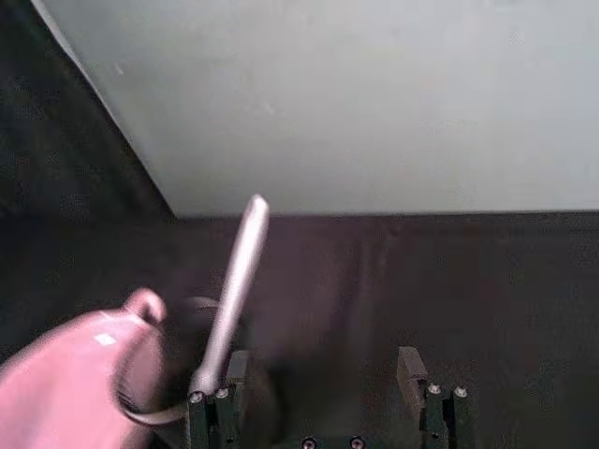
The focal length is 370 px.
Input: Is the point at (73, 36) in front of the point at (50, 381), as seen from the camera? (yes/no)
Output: no
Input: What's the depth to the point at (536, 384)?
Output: 28.0 cm
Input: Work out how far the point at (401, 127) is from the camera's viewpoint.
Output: 70.0 cm
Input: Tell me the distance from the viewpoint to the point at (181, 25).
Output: 68.8 cm
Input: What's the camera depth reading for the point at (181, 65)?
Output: 75.0 cm
